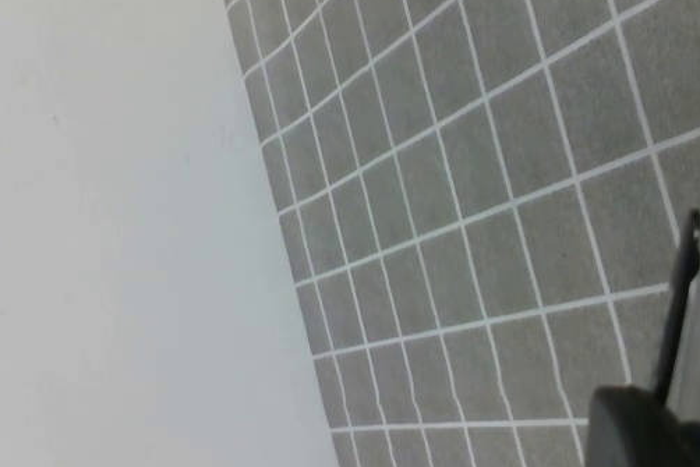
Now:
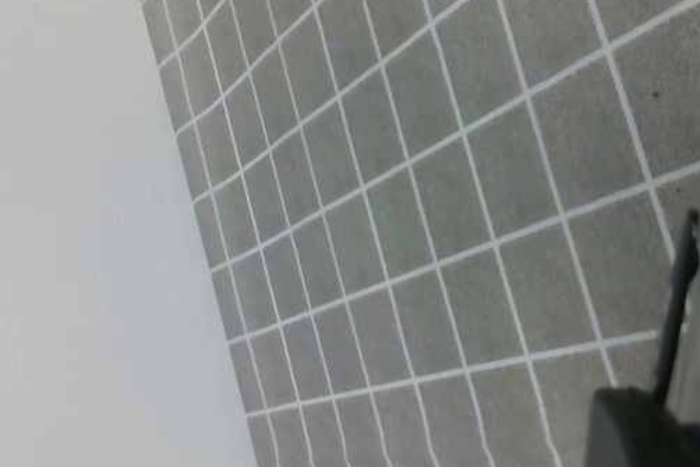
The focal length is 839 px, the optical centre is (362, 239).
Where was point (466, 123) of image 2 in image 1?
[548, 54]
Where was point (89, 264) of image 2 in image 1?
[161, 204]
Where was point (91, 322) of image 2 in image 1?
[163, 262]
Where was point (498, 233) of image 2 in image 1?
[580, 169]
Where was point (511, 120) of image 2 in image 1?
[598, 49]
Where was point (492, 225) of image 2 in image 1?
[574, 160]
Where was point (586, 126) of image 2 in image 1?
[681, 52]
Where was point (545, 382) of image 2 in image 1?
[627, 322]
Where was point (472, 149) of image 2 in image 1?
[554, 82]
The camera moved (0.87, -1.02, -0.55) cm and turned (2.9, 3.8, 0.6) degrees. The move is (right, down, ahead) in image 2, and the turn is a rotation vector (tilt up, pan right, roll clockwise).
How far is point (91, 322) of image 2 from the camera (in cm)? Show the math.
Same point in image 1: (163, 262)
Lens distortion: small
Without the rotation = (163, 262) rotated by (-2.9, -3.8, -0.6) degrees = (103, 308)
Shift in y = 308 − 322 = -14 px
Pixels from centre = 308 − 239 = 69 px
Depth = (focal length × move down − pixels from centre × move ahead) / shift = (839 × (-1.02) − 69 × (-0.55)) / (-14) = (-855.78 − (-37.95)) / (-14) = -817.83 / (-14) = 58.4 cm
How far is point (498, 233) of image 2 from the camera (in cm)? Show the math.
Same point in image 1: (580, 169)
Lens distortion: small
Without the rotation = (580, 169) rotated by (-2.9, -3.8, -0.6) degrees = (520, 210)
Shift in y = 210 − 233 = -23 px
Pixels from centre = 210 − 239 = -29 px
Depth = (focal length × move down − pixels from centre × move ahead) / shift = (839 × (-1.02) − (-29) × (-0.55)) / (-23) = (-855.78 − 15.95) / (-23) = -871.73 / (-23) = 37.9 cm
